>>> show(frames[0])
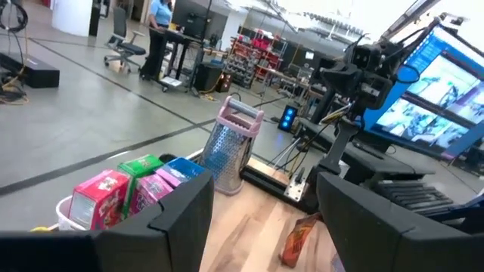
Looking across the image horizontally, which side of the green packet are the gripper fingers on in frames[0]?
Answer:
Right.
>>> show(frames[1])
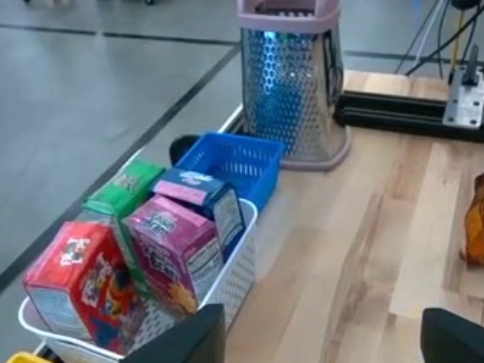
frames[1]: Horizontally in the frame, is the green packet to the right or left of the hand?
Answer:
Left.
